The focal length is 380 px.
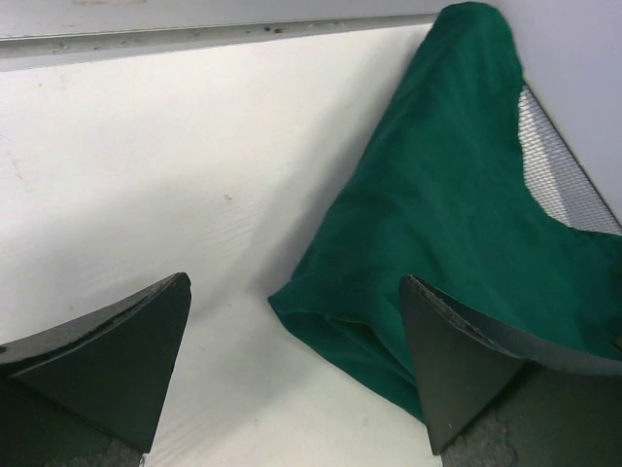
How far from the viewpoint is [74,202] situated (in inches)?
7.14

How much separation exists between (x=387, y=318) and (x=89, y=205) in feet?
0.503

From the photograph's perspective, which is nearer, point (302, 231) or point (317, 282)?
point (317, 282)

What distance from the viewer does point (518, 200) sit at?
407mm

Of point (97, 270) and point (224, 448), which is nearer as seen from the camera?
point (97, 270)

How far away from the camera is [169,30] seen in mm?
226

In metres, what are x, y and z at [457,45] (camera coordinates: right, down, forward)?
(0.104, -0.136, 0.267)

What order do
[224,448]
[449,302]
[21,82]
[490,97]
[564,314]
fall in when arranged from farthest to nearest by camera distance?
1. [564,314]
2. [490,97]
3. [224,448]
4. [21,82]
5. [449,302]

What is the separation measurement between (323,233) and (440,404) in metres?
0.117

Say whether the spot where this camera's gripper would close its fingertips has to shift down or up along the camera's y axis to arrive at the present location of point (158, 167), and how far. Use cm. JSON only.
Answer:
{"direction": "up", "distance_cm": 5.5}

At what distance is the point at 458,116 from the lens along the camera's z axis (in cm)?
25.7

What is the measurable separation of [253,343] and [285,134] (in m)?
0.137

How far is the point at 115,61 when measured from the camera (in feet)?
0.673

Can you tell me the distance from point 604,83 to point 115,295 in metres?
0.587

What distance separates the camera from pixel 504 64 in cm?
31.5

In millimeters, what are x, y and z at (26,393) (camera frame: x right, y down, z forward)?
(-48, 26, 64)

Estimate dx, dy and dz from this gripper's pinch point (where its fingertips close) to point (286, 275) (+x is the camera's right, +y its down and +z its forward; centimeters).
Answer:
(-0.9, 0.7, 9.2)

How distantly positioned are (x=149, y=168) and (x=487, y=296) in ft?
0.725

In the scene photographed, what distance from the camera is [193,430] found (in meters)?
0.196

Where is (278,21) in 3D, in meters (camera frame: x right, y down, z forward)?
(-0.022, -0.157, 0.275)

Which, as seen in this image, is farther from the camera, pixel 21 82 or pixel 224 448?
pixel 224 448

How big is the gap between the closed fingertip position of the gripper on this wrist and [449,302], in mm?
60

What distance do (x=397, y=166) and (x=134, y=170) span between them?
0.467 feet

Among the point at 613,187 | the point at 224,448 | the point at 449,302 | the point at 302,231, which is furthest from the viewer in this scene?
the point at 613,187

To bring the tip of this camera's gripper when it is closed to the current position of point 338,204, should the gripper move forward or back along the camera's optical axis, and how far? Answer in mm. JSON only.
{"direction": "forward", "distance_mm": 68}

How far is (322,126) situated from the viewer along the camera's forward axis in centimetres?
27.9

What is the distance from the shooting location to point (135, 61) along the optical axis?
0.211 metres
